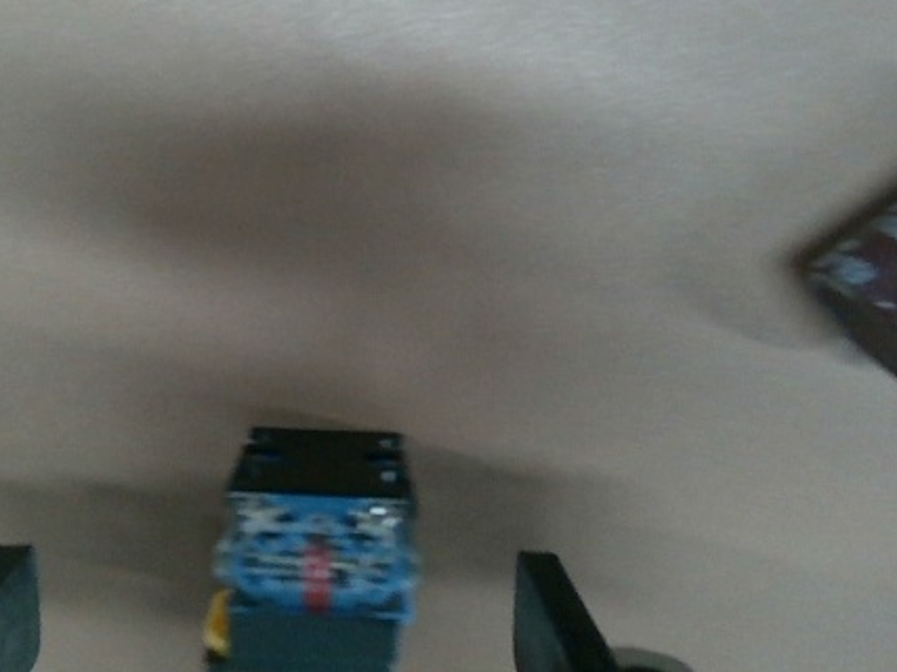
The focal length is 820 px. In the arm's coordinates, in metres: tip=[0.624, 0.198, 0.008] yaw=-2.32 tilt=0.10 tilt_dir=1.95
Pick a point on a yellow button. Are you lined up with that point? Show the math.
Yellow button: at (219, 624)
Spot straight below the gripper: (283, 569)
Error right in the image: about -0.012 m
Error up in the image: about -0.006 m
Image right, in the arm's axes = (cos(yaw), sin(yaw)) = (cos(-2.32), sin(-2.32)) = (-0.681, -0.732)
Image up, in the arm's axes = (-sin(yaw), cos(yaw)) = (0.732, -0.681)
Move = error right * image right + error up * image up = -0.012 * (-0.681, -0.732) + (-0.006) * (0.732, -0.681) = (0.004, 0.013) m
Goal = tip + move = (0.624, 0.198) + (0.004, 0.013) = (0.628, 0.211) m
Distance to move = sqrt(0.004^2 + 0.013^2) = 0.014 m
Lined up (within 0.02 m)? 0.014 < 0.02, so yes
